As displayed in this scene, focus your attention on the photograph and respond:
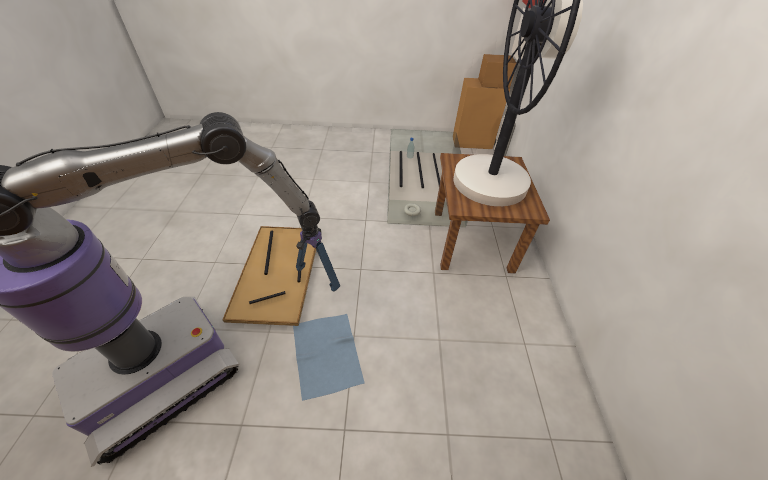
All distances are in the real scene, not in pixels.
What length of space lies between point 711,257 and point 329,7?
2.832m

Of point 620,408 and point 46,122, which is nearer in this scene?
point 620,408

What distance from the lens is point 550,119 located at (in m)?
2.217

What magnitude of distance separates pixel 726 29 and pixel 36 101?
3.414 meters

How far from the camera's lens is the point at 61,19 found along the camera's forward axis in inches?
89.58

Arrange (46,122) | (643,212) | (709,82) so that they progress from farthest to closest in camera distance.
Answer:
(46,122) → (643,212) → (709,82)

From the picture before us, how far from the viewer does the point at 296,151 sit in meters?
3.029

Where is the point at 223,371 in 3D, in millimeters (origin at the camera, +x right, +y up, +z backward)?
(-728, -597, -1559)

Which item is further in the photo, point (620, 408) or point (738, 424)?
point (620, 408)

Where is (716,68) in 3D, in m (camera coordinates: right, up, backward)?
(1.068, 0.551, -1.104)

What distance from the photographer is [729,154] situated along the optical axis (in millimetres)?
1048

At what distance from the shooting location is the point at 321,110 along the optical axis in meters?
3.250

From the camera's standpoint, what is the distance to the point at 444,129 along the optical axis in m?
3.348

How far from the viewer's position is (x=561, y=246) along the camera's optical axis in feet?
6.580

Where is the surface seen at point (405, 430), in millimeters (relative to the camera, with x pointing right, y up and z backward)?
(94, -833, -1502)

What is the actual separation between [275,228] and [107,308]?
1.238m

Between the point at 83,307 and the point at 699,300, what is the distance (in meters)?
1.957

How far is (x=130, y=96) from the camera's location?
9.561 feet

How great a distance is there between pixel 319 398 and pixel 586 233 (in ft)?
5.090

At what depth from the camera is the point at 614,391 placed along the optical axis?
4.930 feet

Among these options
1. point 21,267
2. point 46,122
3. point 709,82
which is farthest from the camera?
point 46,122

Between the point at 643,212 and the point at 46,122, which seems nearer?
the point at 643,212

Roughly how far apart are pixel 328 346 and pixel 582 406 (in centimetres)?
124.1
